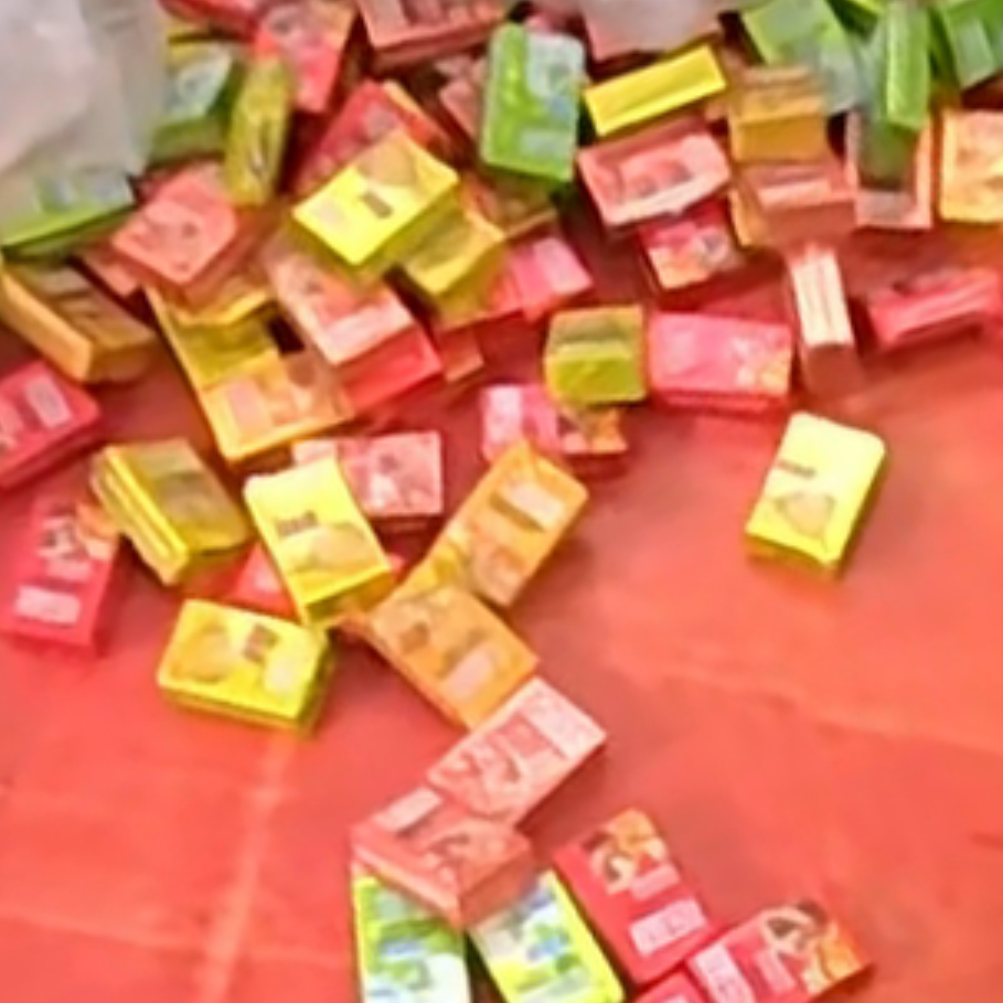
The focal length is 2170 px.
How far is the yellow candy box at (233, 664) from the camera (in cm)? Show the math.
Edges: (164, 647), (323, 686)
Real span ≈ 2.7 cm
Span in the image = √((323 - 164)² + (686 - 647)²) = 164 px
Depth = focal length · real span / span in the image = 2170 · 2.7 / 164 = 35.7 cm
